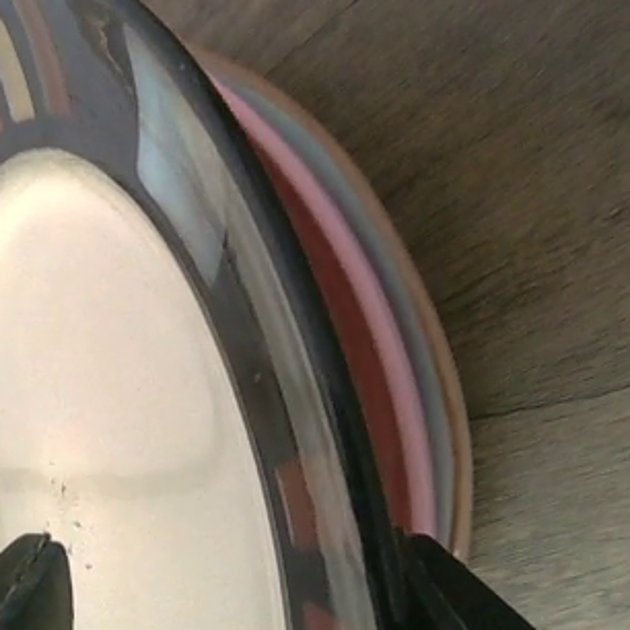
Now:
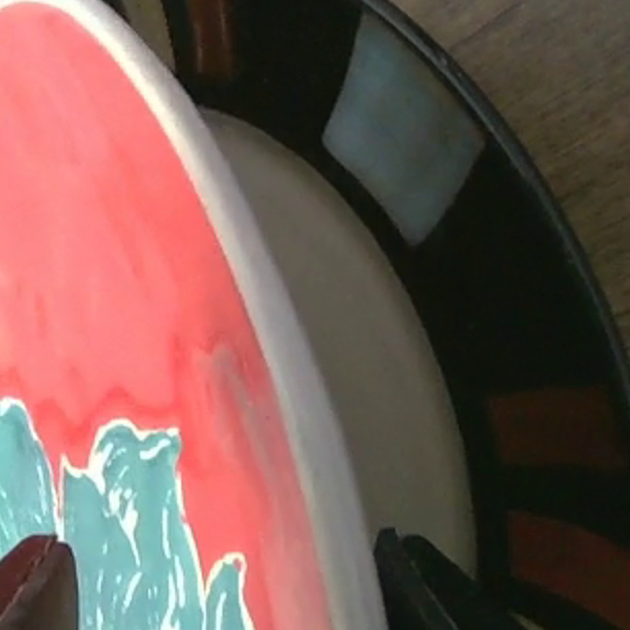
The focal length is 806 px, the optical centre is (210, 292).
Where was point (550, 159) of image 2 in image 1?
[379, 156]
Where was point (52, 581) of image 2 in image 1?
on the gripper
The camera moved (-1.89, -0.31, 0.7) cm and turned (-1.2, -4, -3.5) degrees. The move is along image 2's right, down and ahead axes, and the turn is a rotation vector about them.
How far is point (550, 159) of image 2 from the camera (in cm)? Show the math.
In image 1: (379, 156)
Lens distortion: small
Without the rotation = (379, 156) rotated by (1.2, 4, 3.5) degrees = (448, 149)
Parallax in x = 448 - 550 = -102 px
Pixels from centre = 448 - 210 = 238 px
Depth = (focal length * move right - pixels from centre * move ahead) / parallax = (806 * (-1.89) - 238 * 0.7) / (-102) = (-1523.34 - 166.6) / (-102) = -1689.94 / (-102) = 16.6 cm
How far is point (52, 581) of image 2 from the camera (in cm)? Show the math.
In image 1: it moves with the camera, so can't triangulate
Depth: about 8.8 cm
